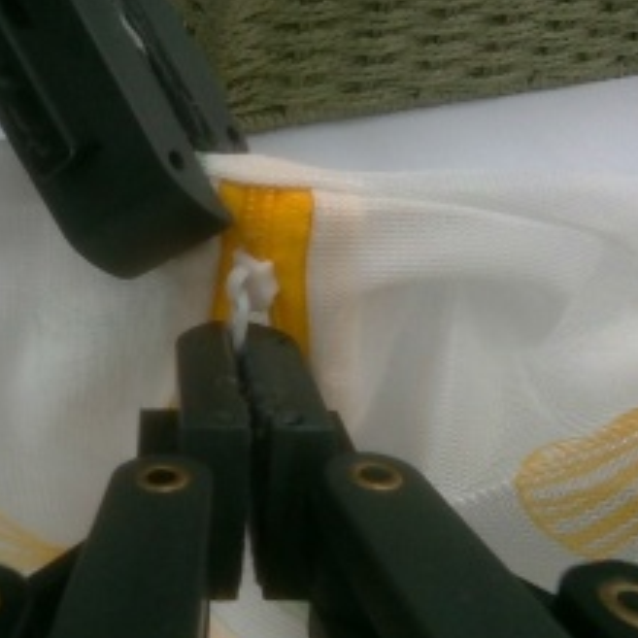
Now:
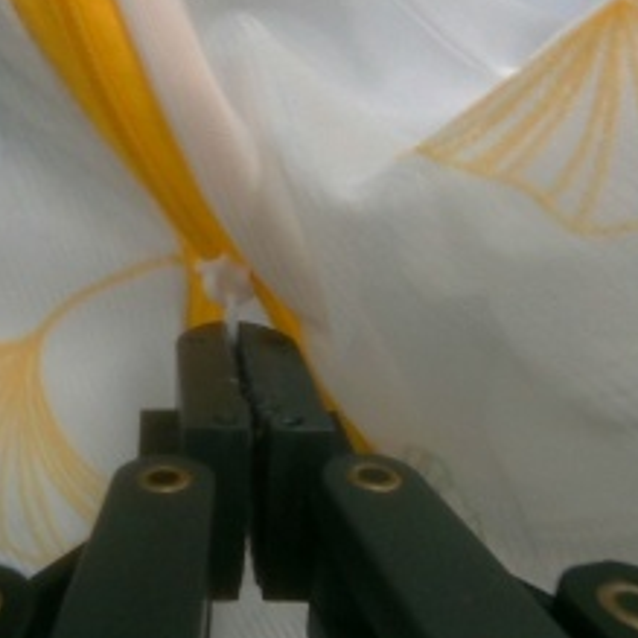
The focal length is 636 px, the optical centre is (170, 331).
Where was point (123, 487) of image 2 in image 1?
on the gripper
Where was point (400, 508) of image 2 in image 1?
on the gripper
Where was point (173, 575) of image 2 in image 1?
on the gripper
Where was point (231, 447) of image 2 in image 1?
on the gripper
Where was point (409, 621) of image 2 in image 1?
on the gripper
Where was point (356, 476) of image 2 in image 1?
on the gripper
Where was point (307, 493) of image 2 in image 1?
on the gripper
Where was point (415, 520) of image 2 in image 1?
on the gripper
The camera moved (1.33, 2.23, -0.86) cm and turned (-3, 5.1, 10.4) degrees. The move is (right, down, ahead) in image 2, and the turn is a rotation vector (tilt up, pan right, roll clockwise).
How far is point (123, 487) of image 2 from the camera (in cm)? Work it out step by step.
In image 1: it moves with the camera, so can't triangulate
Estimated depth ≈ 6.8 cm
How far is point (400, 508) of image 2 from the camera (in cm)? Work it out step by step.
In image 1: it moves with the camera, so can't triangulate
Estimated depth ≈ 6.5 cm
